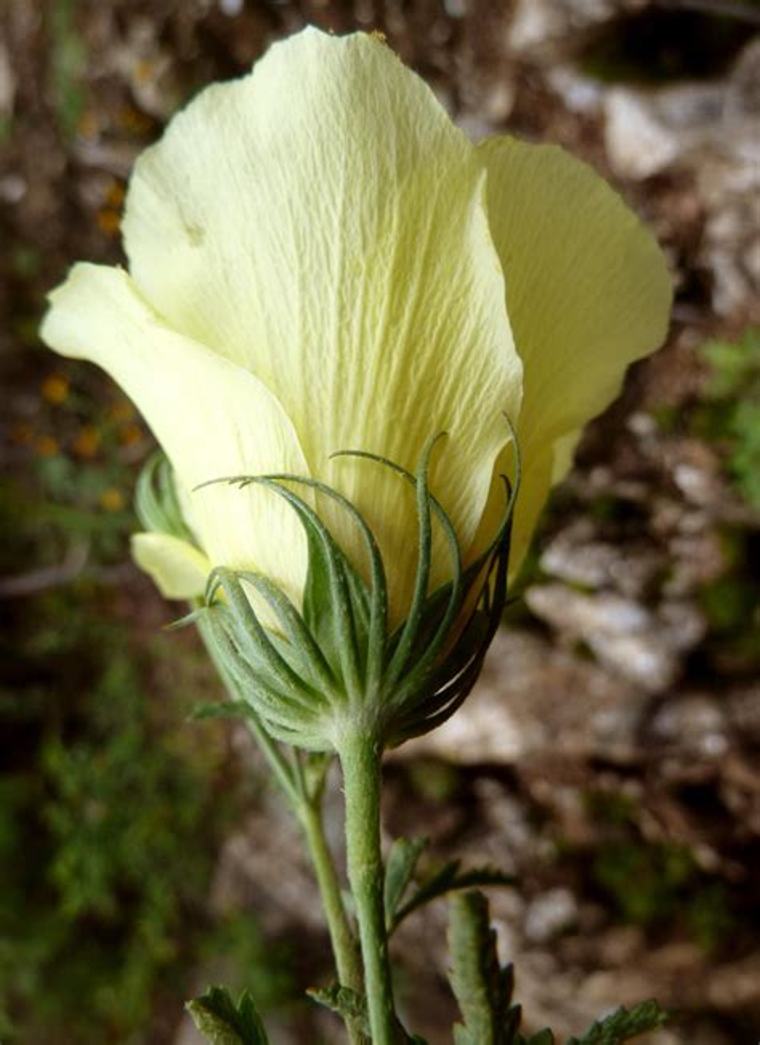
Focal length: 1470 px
Let me know the depth of the plant stalk at column 367, row 879. Reply in plain English.
The camera is 0.132 meters from the plant stalk at column 367, row 879.
How far does the surface at column 247, row 196 sit from the flower petal at column 342, row 270? Reply in plain English.
I get 0.012 meters.
Let me know the depth of the flower petal at column 342, row 270. Reply in plain English.
Roughly 0.144 meters from the viewpoint.
Guess how far the green sepal at column 327, row 589 is from the lens. Reply in plain English.
Roughly 0.145 meters from the viewpoint.
What's the camera's distance to the surface at column 403, row 574? Reply in plain English.
0.148 meters.
From this vantage point, how far off is the surface at column 247, row 196? Reply in plain English.
Approximately 0.143 meters.
If I'm looking through this camera, how far away is the surface at column 262, row 228? Reply in plain English.
The surface at column 262, row 228 sits about 0.143 meters away.
Estimate the camera's range to the surface at column 614, row 286. Reply in plain English.
About 0.155 meters from the camera.
